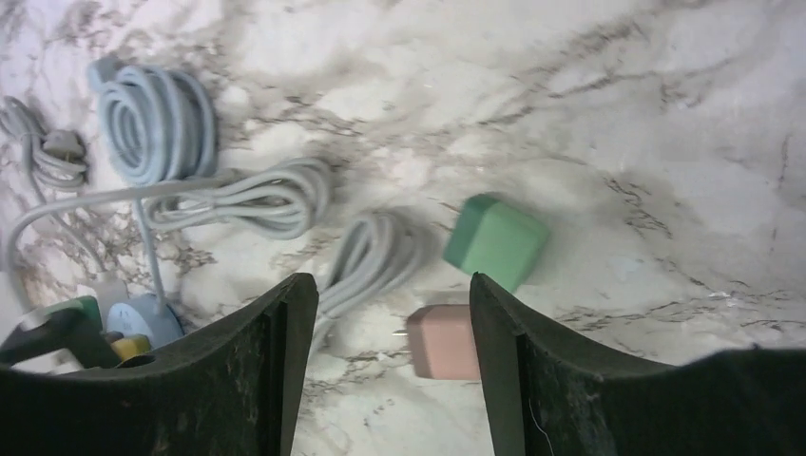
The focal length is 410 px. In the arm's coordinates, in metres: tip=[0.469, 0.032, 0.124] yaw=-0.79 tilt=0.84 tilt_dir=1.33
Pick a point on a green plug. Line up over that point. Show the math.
Green plug: pixel (499, 237)
Where the gripper would land: (480, 238)
Offset right in the picture ≈ 0.011 m
Offset up in the picture ≈ 0.001 m
Picture right, in the arm's axes = (cos(yaw), sin(yaw)) = (cos(-0.79), sin(-0.79)) = (0.704, -0.710)
Picture up, in the arm's axes = (-sin(yaw), cos(yaw)) = (0.710, 0.704)
Move = offset right × picture right + offset up × picture up = 0.011 × (0.704, -0.710) + 0.001 × (0.710, 0.704) = (0.008, -0.007) m
New position = tip + move = (0.469, 0.032) + (0.008, -0.007) = (0.477, 0.025) m
Length of the move = √(0.008² + (-0.007)²) = 0.011 m
Lined up before moving (within 0.02 m)? 0.011 < 0.02, so yes
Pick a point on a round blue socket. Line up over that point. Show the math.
Round blue socket: pixel (135, 317)
Where the gripper would land: (480, 238)
Offset right in the picture ≈ -0.380 m
Offset up in the picture ≈ -0.123 m
Picture right, in the arm's axes = (cos(yaw), sin(yaw)) = (cos(-0.79), sin(-0.79)) = (0.704, -0.710)
Picture up, in the arm's axes = (-sin(yaw), cos(yaw)) = (0.710, 0.704)
Move = offset right × picture right + offset up × picture up = -0.380 × (0.704, -0.710) + (-0.123) × (0.710, 0.704) = (-0.355, 0.183) m
New position = tip + move = (0.469, 0.032) + (-0.355, 0.183) = (0.114, 0.215) m
Length of the move = √((-0.355)² + 0.183²) = 0.399 m
Lined up before moving (within 0.02 m)? 0.399 ≥ 0.02, so no
